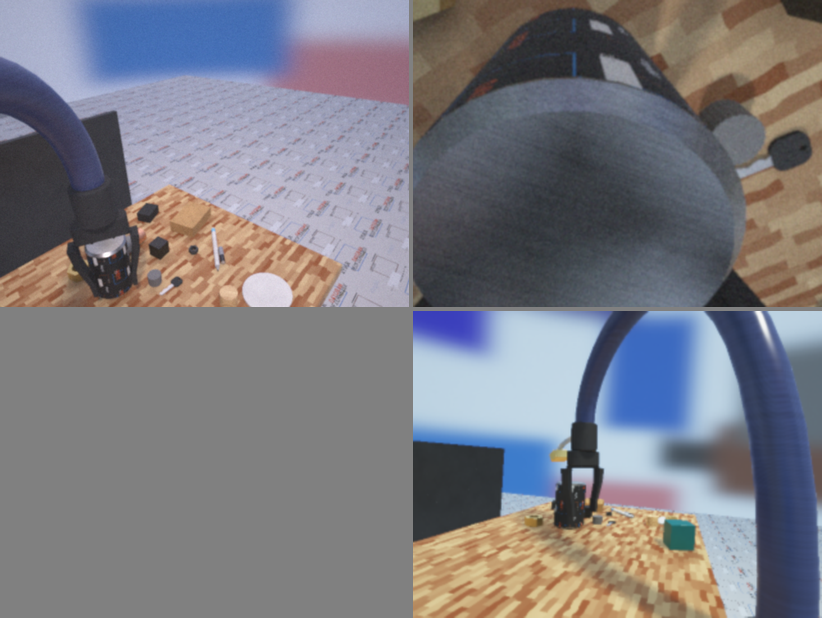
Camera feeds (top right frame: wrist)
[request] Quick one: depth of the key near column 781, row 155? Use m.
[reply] 0.195 metres
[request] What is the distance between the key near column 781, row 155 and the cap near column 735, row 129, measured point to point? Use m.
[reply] 0.047 metres
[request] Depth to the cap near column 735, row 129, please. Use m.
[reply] 0.164 metres
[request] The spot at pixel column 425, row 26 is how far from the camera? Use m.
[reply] 0.142 metres
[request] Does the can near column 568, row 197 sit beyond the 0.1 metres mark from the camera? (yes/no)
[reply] no
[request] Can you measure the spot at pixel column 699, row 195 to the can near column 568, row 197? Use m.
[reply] 0.024 metres
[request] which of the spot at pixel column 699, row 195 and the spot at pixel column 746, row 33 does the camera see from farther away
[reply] the spot at pixel column 746, row 33
